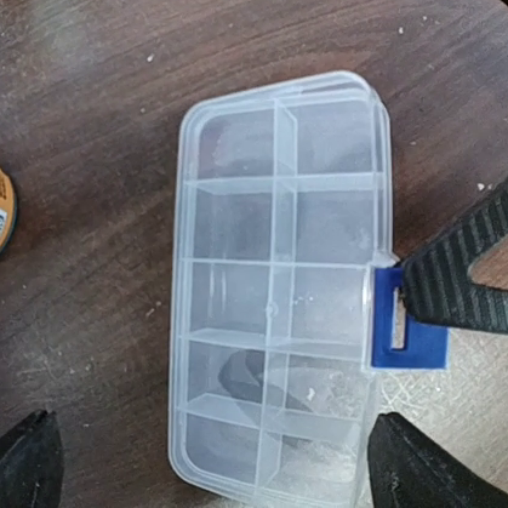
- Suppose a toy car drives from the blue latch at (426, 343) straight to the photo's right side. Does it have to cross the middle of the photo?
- no
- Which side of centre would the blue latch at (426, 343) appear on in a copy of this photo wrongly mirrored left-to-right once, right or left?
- left
